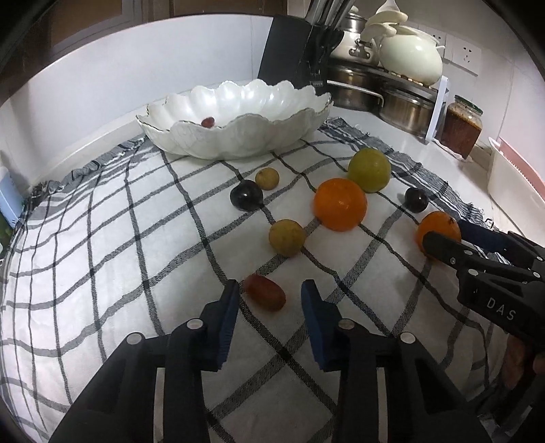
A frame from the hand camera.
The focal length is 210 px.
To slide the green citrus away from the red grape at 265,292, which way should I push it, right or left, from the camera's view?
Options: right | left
right
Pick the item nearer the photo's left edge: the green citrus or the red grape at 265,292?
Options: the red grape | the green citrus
the red grape
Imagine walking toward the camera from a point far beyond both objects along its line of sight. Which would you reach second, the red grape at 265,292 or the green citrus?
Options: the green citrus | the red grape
the red grape
